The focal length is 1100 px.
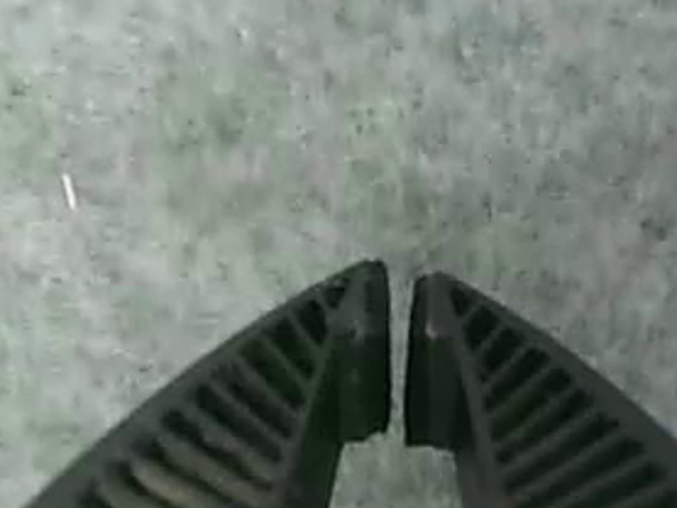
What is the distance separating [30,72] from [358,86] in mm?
39

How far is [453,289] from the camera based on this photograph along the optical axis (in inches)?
4.80

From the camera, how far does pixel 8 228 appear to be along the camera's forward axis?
139 mm

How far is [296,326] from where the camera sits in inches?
4.64

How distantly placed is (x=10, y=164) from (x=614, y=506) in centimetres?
8.4

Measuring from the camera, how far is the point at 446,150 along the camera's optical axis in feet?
0.442

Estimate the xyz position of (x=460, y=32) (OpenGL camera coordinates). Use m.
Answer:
(0.015, 0.027, -0.134)

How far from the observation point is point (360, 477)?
0.136m

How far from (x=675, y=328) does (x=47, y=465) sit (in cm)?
7.7

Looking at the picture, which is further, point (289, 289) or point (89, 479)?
point (289, 289)

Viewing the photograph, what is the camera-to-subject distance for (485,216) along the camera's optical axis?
135mm

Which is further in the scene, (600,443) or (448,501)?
(448,501)

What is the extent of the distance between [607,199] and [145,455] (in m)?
0.064

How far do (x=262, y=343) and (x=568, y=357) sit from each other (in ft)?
0.101

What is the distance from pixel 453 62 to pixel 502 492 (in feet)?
0.191

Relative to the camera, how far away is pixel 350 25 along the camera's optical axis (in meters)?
0.135

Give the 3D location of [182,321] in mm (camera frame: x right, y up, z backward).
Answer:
(-18, -8, -138)

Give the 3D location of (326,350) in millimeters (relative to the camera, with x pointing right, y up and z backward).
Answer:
(-1, -10, -115)

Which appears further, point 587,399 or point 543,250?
point 543,250

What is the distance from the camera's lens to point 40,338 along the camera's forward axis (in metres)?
0.139

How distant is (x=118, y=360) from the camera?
13.9cm
